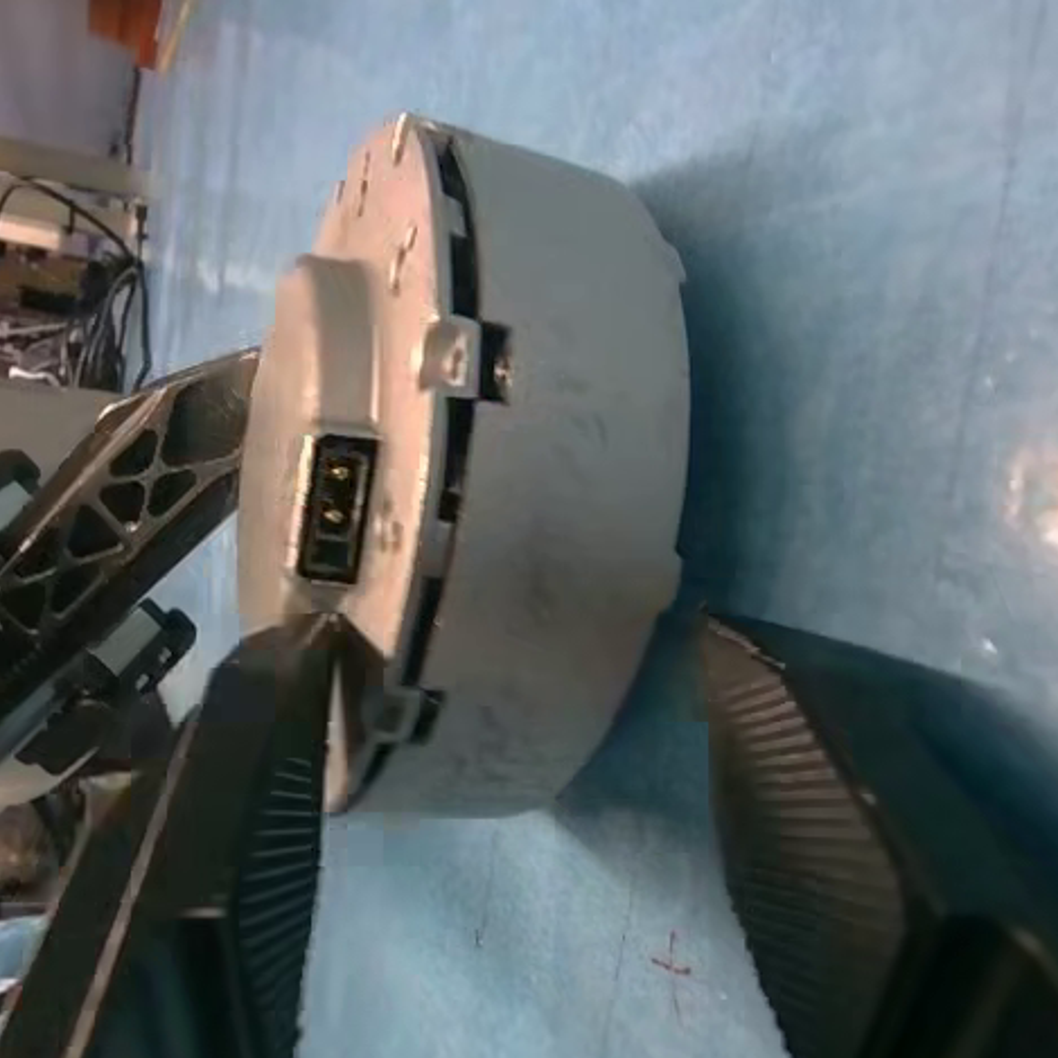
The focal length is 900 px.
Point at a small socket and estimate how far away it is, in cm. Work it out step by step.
Pixel: (334, 510)
Endpoints: (323, 581), (346, 436)
Apparent size = √((346 - 323)² + (581 - 436)²) = 147 px
Physical size ≈ 1.7 cm
Distance = focal length · physical size / apparent size = 900 · 1.7 / 147 = 10.4 cm
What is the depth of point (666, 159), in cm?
12.1
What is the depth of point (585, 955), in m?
0.12
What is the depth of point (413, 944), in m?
0.17
